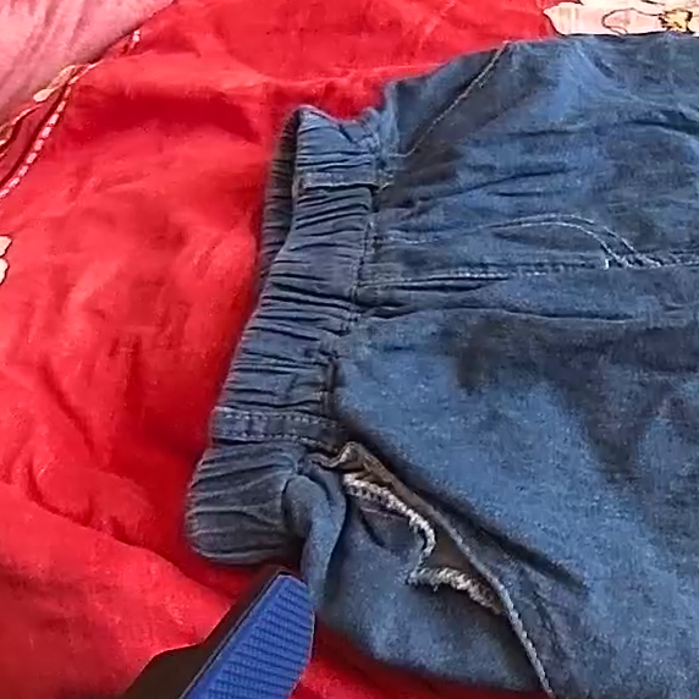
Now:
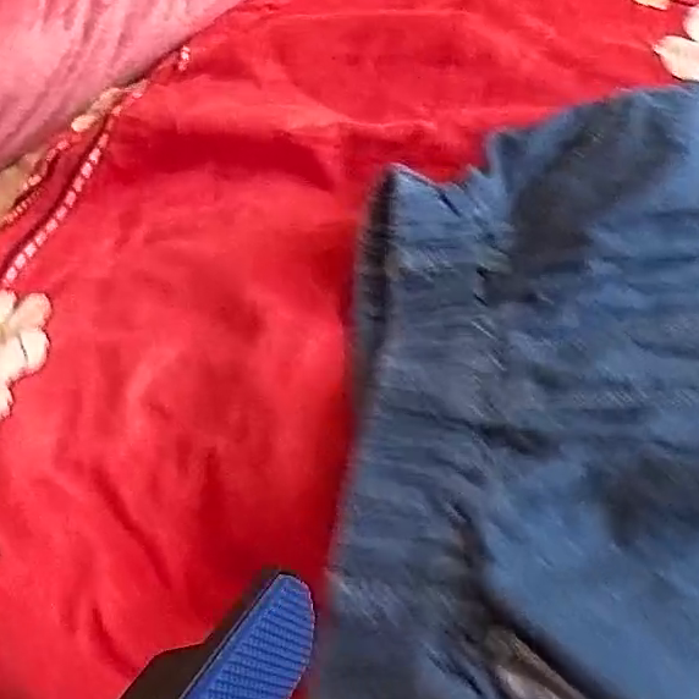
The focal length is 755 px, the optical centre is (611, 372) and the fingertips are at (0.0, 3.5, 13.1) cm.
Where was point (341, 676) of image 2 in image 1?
[216, 483]
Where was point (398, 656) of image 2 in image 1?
[264, 465]
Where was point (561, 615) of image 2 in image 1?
[403, 432]
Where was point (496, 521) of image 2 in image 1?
[358, 365]
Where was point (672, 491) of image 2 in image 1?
[510, 343]
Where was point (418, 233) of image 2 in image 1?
[318, 159]
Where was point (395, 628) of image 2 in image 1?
[263, 444]
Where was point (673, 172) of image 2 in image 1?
[541, 102]
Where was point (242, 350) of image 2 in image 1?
[168, 260]
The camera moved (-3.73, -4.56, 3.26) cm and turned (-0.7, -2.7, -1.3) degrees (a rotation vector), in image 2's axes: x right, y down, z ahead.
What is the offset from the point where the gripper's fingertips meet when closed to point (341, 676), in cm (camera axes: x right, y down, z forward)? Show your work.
Same point in image 1: (216, 483)
Lens distortion: too large to triangulate
Estimated depth ≈ 16.0 cm
Right of the camera ≈ -6.4 cm
Down from the camera ≈ 7.2 cm
From the fingertips = (right, down, depth) − fingertips = (-6.4, 7.2, 16.0) − (0.0, 3.5, 13.1) = (-6.4, 3.7, 2.9) cm
Between the fingers? no
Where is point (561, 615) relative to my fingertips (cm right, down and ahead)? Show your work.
Same point in image 1: (403, 432)
Lens distortion: small
With the camera's turn undone = (403, 432) rotated by (0.7, 2.7, 1.3) degrees = (440, 418)
Disparity in y = 418 − 615 = -197 px
Pixels from centre = 418 − 372 = 46 px
Depth = (focal length × move down − pixels from centre × move ahead) / disparity = (755 × (-4.56) − 46 × 3.26) / (-197) = (-3442.8 − 149.96) / (-197) = -3592.76 / (-197) = 18.2 cm
Right of the camera ≈ -1.2 cm
Down from the camera ≈ 6.1 cm
From the fingertips = (right, down, depth) − fingertips = (-1.2, 6.1, 18.2) − (0.0, 3.5, 13.1) = (-1.2, 2.6, 5.1) cm
Between the fingers? no
